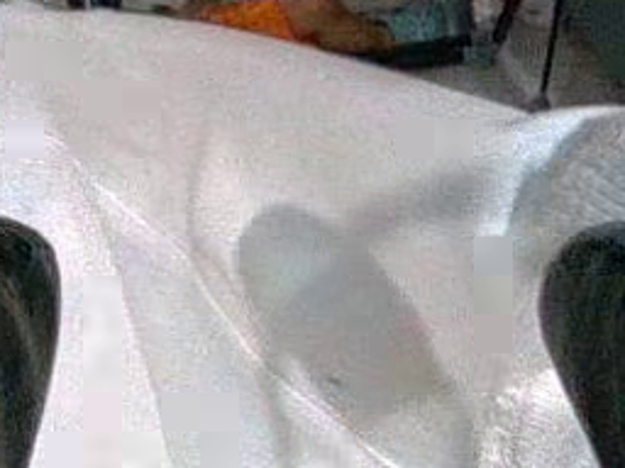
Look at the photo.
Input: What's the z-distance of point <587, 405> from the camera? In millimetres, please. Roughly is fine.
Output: 101 mm
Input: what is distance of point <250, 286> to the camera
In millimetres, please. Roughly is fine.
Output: 211 mm
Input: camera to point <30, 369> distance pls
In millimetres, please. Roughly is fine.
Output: 93 mm
